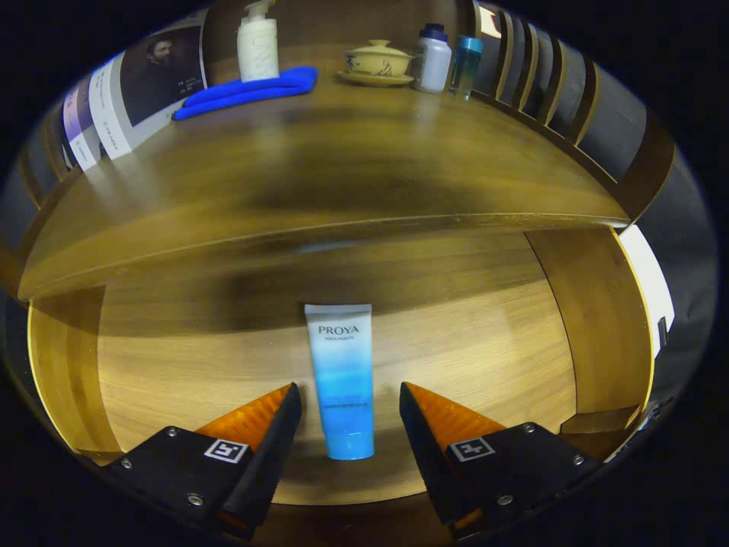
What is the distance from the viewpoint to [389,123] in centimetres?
12.9

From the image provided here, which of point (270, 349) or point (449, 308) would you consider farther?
point (449, 308)

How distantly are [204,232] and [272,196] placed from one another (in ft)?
0.095

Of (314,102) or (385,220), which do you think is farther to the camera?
(314,102)

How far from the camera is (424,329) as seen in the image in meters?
0.187

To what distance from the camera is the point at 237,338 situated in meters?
0.160

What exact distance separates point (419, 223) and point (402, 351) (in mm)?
127

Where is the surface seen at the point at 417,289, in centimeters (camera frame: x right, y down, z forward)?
(4.4, 1.4, 20.2)

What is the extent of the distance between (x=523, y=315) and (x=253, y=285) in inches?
9.73

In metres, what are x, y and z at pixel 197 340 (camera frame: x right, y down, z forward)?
(-0.127, 0.058, 0.152)

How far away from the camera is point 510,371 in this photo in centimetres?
17.7

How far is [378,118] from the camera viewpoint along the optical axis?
0.435 ft

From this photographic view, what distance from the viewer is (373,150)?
0.346ft

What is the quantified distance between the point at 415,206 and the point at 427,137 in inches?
2.96

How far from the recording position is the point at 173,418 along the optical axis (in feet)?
0.383

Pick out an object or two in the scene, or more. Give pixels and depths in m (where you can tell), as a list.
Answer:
- saucer (376, 80)
- light wooden drawer (477, 358): 0.180 m

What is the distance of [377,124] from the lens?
12.6cm

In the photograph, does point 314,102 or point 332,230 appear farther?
point 314,102
